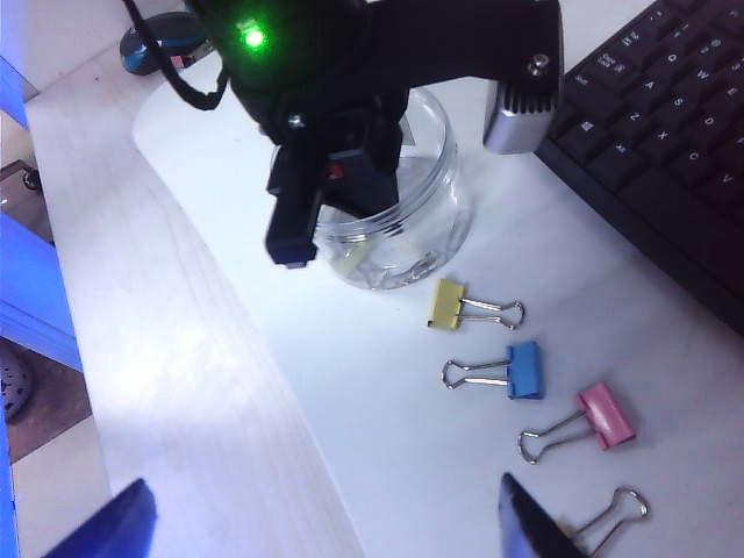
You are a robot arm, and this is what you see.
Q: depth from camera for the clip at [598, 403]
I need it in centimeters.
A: 23.6cm from the camera.
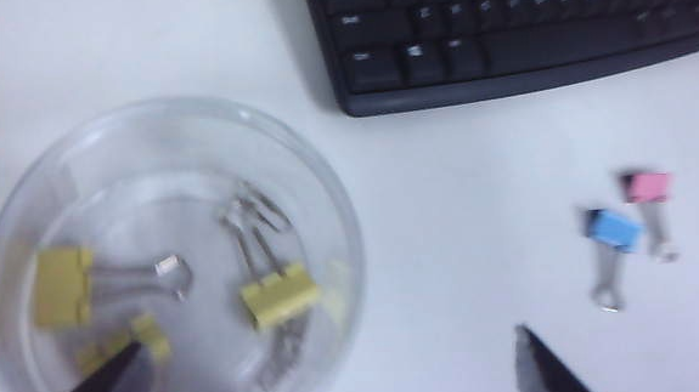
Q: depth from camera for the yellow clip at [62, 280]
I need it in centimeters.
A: 19.3cm from the camera.
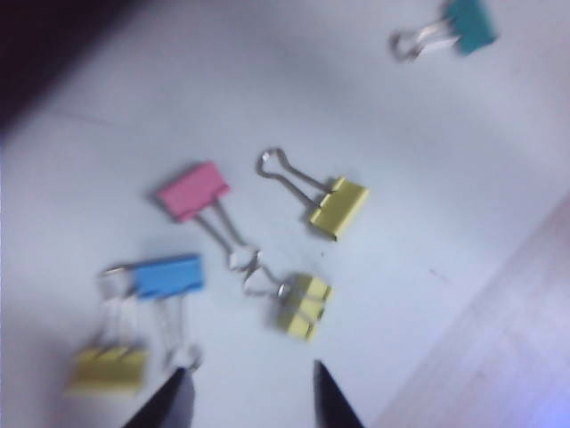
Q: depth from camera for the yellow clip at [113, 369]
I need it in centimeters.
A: 15.8cm from the camera.
